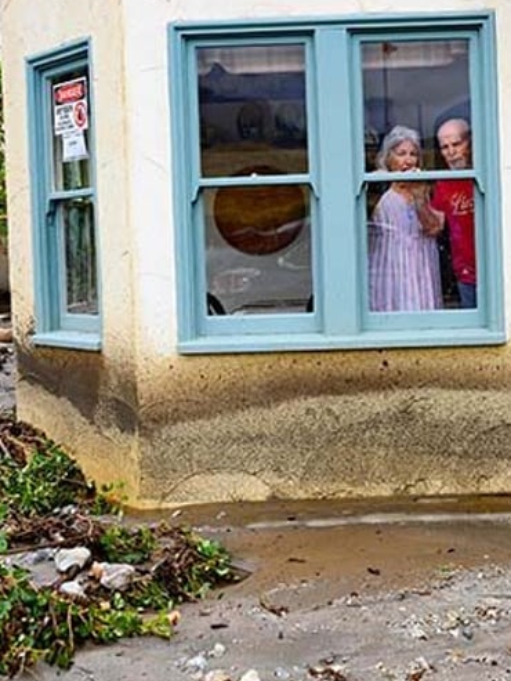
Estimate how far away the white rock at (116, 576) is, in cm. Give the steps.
Opposite edges: (91, 572), (136, 575)
Physical size ≈ 18.1 cm
Size in the image = sqrt((136 - 91)^2 + (575 - 572)^2) = 45 px
Focal length ≈ 1080 px
Distance = focal length * physical size / size in the image = 1080 * 18.1 / 45 = 434.4 cm
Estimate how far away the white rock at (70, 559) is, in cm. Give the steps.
Opposite edges: (53, 560), (91, 560)
Physical size ≈ 16.2 cm
Size in the image = 91 - 53 = 38 px
Distance = focal length * physical size / size in the image = 1080 * 16.2 / 38 = 460.4 cm
